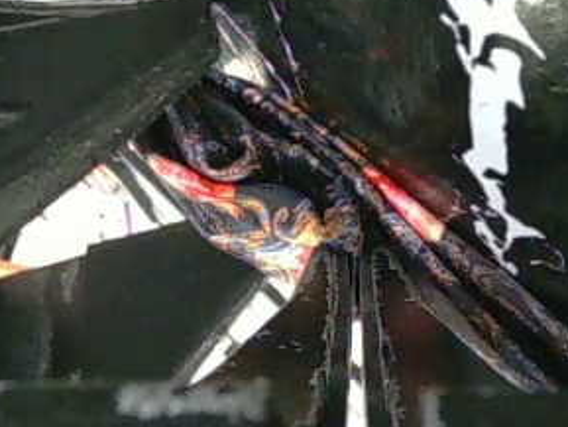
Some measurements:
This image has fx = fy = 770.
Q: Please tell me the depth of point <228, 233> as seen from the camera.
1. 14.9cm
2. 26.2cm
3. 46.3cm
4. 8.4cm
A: 1
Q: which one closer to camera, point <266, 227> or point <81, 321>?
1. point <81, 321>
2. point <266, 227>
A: 2
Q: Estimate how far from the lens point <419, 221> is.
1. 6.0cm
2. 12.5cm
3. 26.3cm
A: 2
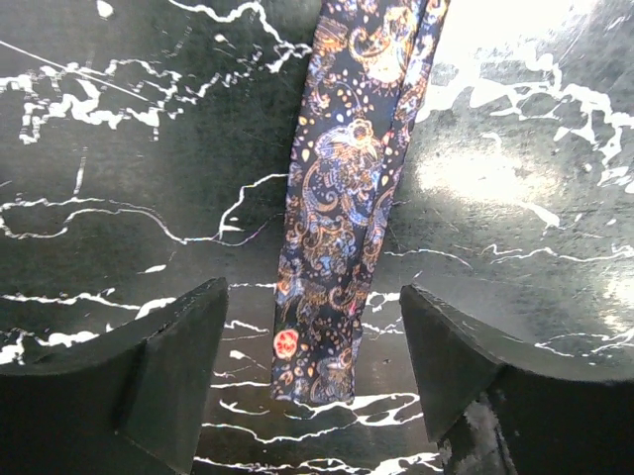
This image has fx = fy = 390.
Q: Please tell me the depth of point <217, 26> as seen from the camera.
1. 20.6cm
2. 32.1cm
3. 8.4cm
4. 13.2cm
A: 4
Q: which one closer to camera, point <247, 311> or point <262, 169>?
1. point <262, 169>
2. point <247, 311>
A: 1
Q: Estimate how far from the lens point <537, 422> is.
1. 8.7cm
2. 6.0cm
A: 2
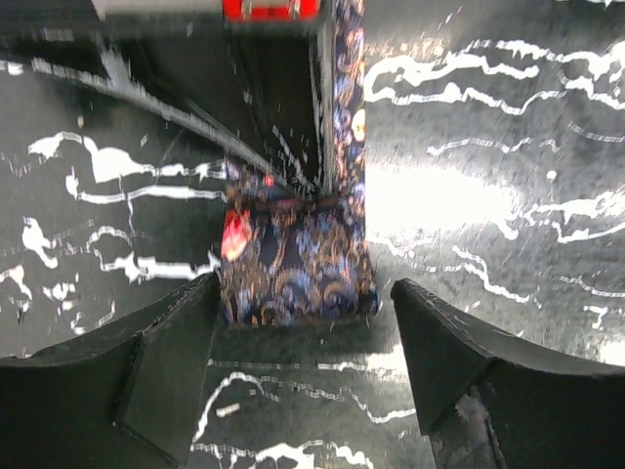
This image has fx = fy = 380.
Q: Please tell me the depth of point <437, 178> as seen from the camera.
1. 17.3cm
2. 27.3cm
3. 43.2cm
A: 1
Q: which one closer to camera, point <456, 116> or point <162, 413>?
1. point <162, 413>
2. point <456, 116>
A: 1
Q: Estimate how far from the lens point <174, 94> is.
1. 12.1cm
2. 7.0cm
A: 1
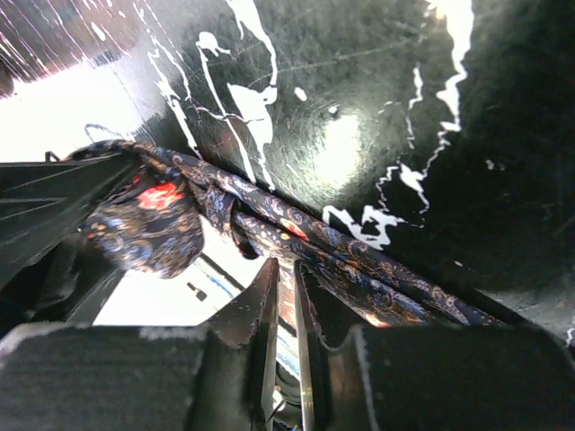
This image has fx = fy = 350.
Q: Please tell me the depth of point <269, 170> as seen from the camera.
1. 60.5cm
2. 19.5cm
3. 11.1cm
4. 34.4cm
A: 3
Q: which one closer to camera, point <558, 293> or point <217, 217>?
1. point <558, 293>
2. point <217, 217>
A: 1
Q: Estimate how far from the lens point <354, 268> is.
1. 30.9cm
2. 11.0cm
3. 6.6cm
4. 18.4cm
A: 2
